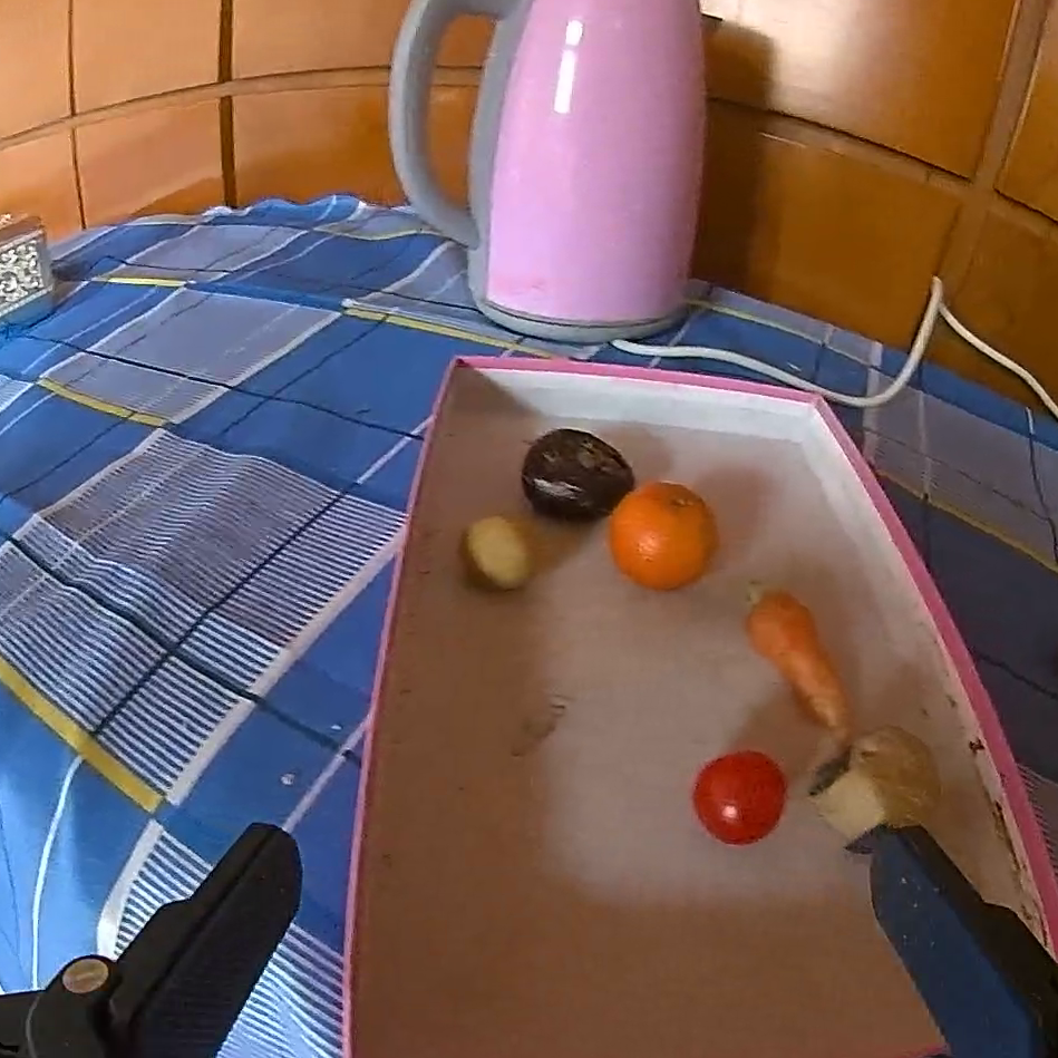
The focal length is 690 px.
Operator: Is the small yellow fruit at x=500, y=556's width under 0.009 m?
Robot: no
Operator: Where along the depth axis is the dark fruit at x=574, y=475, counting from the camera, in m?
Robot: 0.257
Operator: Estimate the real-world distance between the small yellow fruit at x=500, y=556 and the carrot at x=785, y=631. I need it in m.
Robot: 0.098
